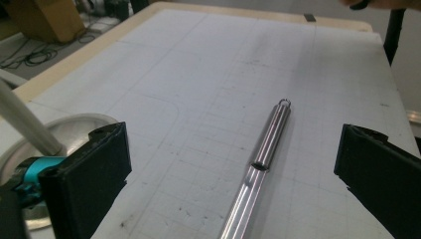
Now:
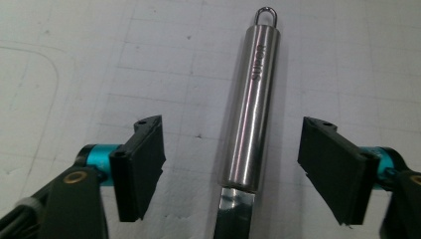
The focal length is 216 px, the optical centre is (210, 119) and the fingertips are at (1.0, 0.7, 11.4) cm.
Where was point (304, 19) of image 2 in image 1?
[306, 107]
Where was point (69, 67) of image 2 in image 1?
[184, 110]
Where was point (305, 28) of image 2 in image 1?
[306, 111]
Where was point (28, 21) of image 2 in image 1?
[170, 90]
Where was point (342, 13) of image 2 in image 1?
[329, 107]
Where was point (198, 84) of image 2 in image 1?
[245, 126]
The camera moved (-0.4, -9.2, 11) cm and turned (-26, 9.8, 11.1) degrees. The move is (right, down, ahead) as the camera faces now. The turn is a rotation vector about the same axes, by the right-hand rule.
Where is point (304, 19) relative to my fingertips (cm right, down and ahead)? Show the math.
Same point in image 1: (306, 107)
Lens distortion: small
With the camera's turn undone = (306, 107) rotated by (26, -9.8, -11.1) degrees = (261, -15)
Disparity in x = 261 − 304 = -43 px
Pixels from centre = 261 − 210 = 51 px
Depth = (focal length × move right − pixels from centre × move ahead) ÷ disparity = (216 × (-0.4) − 51 × 11) ÷ (-43) = (-86.4 − 561) ÷ (-43) = -647.4 ÷ (-43) = 15.1 cm
Right of the camera = (x − centre x) × depth ÷ focal length = (304 − 210) × 15.1 ÷ 216 = 6.6 cm
Down from the camera = (y − centre y) × depth ÷ focal length = (19 − 119) × 15.1 ÷ 216 = -7.0 cm
From the fingertips = (right, down, depth) − fingertips = (6.6, -7.0, 15.1) − (1.0, 0.7, 11.4) = (5.6, -7.7, 3.7) cm
Between the fingers? no
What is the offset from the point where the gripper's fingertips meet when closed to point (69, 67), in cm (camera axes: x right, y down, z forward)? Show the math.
Same point in image 1: (184, 110)
Lens distortion: small
With the camera's turn undone = (184, 110) rotated by (26, -9.8, -11.1) degrees = (127, 11)
Disparity in x = 127 − 69 = 58 px
Pixels from centre = 127 − 210 = -83 px
Depth = (focal length × move right − pixels from centre × move ahead) ÷ disparity = (216 × (-0.4) − (-83) × 11) ÷ 58 = (-86.4 − (-913)) ÷ 58 = 826.6 ÷ 58 = 14.3 cm
Right of the camera ≈ -9.5 cm
Down from the camera ≈ -3.5 cm
From the fingertips = (right, down, depth) − fingertips = (-9.5, -3.5, 14.3) − (1.0, 0.7, 11.4) = (-10.5, -4.2, 2.9) cm
Between the fingers? no
